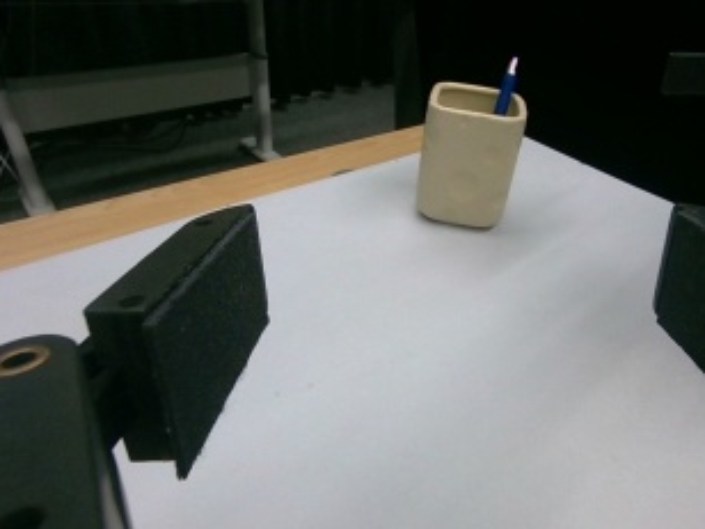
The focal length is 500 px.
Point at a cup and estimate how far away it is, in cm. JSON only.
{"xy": [470, 136], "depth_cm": 40.0}
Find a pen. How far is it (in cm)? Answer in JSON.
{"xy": [502, 108], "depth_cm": 43.0}
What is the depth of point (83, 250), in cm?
36.9
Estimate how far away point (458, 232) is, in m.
0.447
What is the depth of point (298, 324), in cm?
33.4
